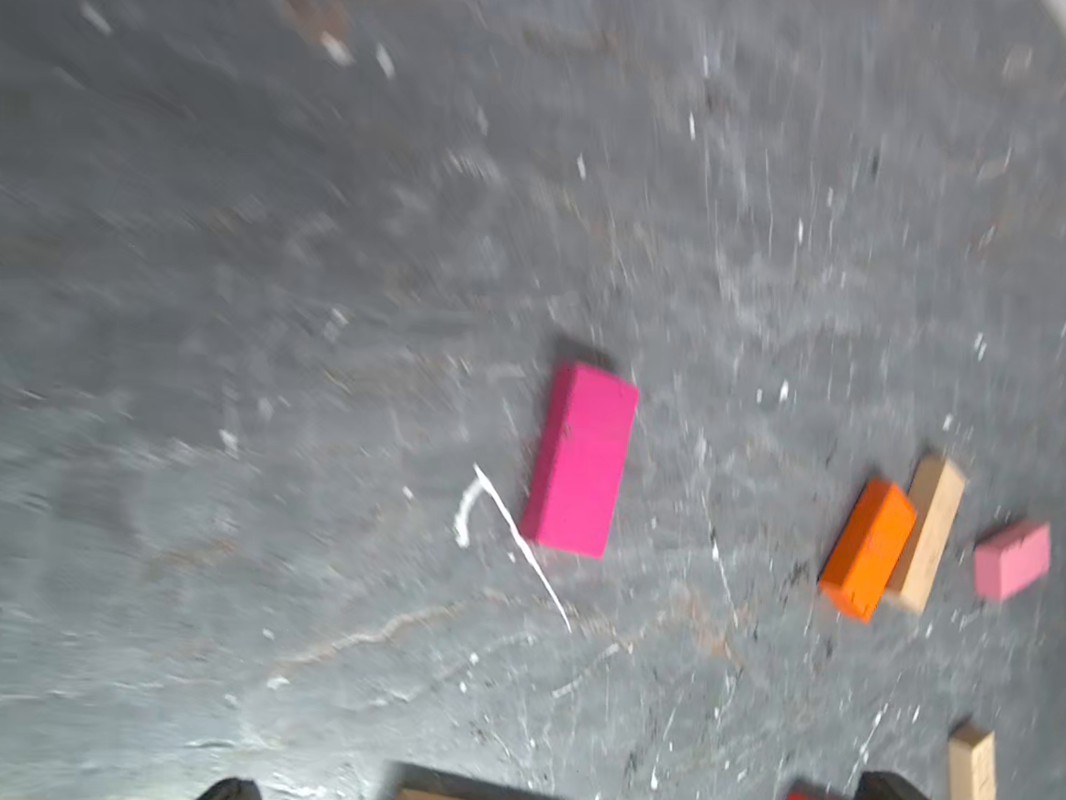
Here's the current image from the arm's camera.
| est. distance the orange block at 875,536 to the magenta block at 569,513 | 17.5 cm. |
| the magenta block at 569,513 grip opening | 3.1 cm. |
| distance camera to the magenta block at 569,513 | 21.6 cm. |
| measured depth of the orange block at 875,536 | 30.3 cm. |
